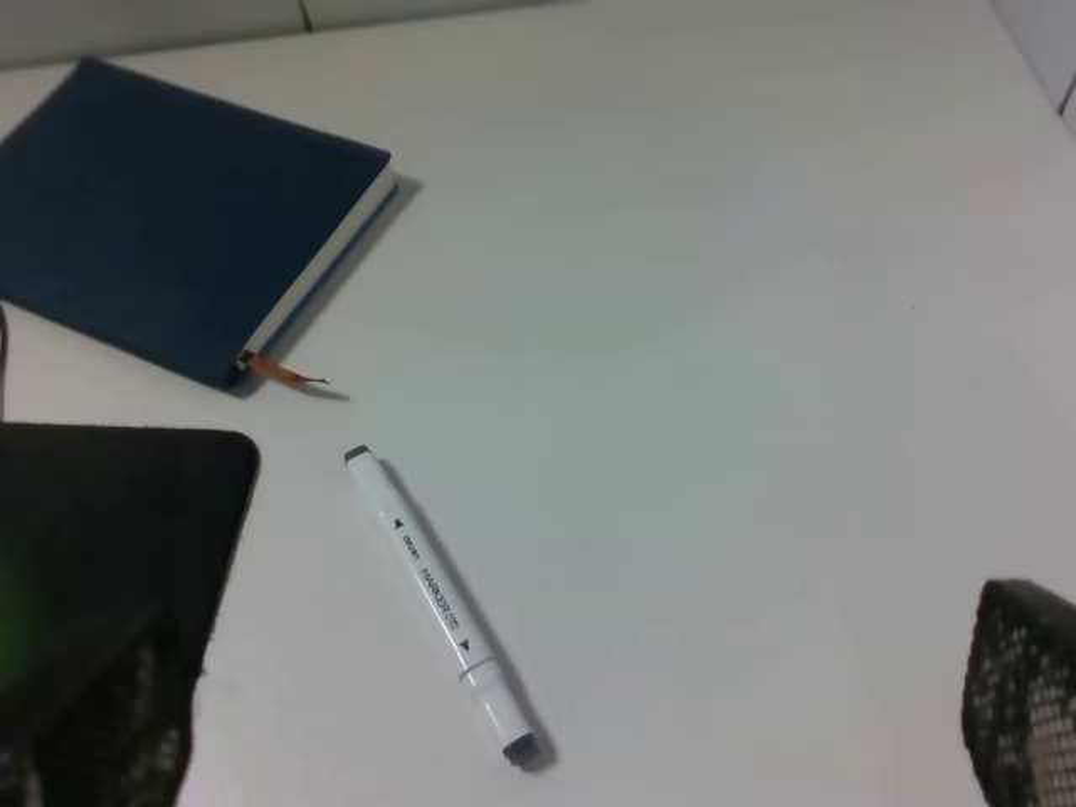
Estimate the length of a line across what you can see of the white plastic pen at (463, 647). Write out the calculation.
Actual size ≈ 15.2 cm
Opposite edges: (349, 451), (529, 761)
Apparent size = √((529 - 349)² + (761 - 451)²) = 358 px
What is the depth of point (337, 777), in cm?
38.4
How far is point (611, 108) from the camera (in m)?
0.588
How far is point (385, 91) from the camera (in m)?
0.607
